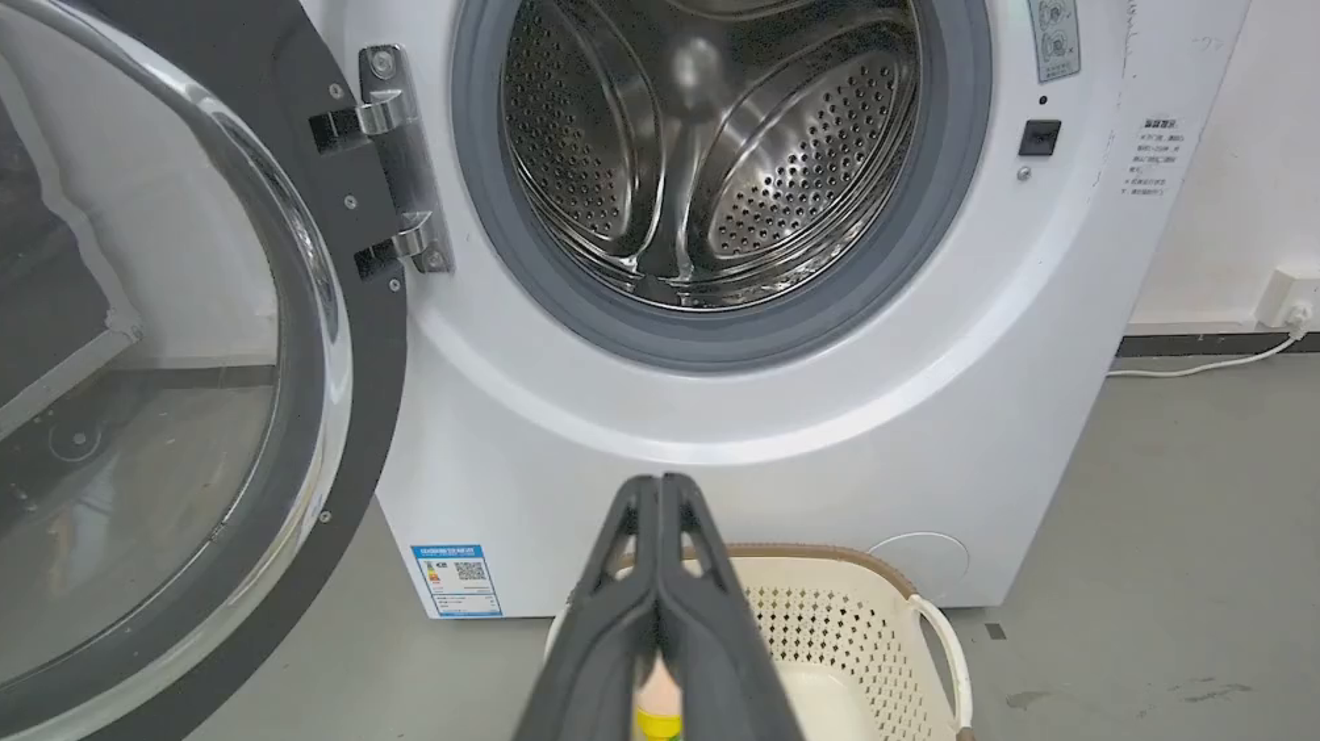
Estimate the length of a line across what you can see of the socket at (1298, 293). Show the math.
True span ≈ 9.7 cm
Opposite edges: (1283, 326), (1312, 267)
Span in the image = sqrt((1312 - 1283)^2 + (326 - 267)^2) = 66 px
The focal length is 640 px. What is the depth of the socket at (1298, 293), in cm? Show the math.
Depth = focal length * true span / span in the image = 640 * 9.7 / 66 = 94.1 cm
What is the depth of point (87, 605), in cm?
30.9
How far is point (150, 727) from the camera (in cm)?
33.8
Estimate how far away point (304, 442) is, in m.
0.33
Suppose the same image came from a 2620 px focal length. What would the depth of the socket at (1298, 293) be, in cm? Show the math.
Depth = focal length * true span / span in the image = 2620 * 9.7 / 66 = 385.1 cm
